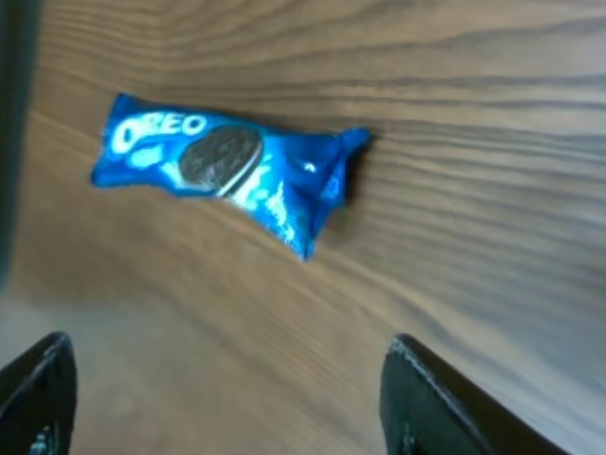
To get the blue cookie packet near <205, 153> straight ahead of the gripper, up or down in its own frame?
down
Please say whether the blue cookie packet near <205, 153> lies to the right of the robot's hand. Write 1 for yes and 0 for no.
0
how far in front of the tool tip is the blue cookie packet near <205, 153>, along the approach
17.0 cm
